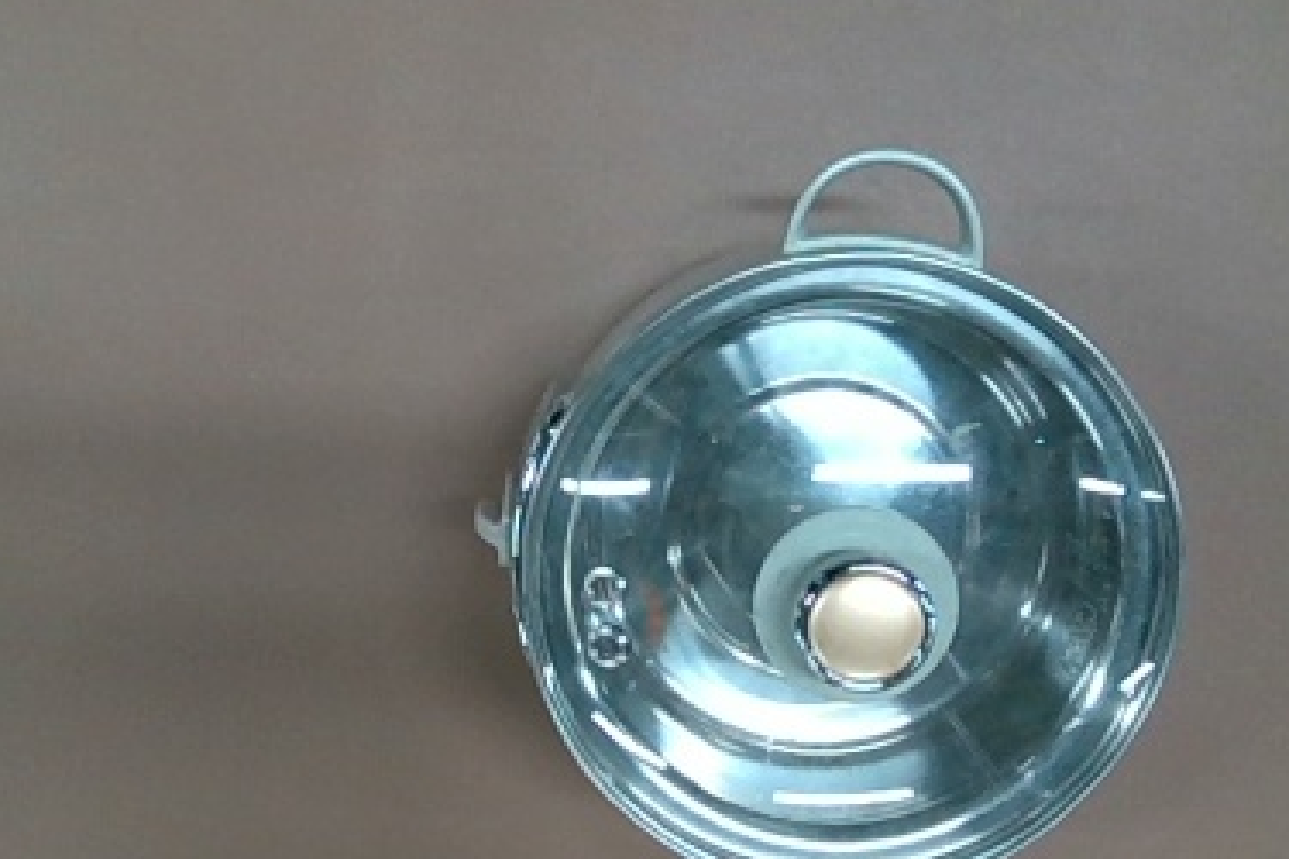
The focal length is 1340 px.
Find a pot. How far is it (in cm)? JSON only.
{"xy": [833, 534], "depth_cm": 45.2}
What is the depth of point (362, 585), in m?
0.628
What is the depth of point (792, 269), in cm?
47.1
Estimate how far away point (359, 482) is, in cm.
62.0
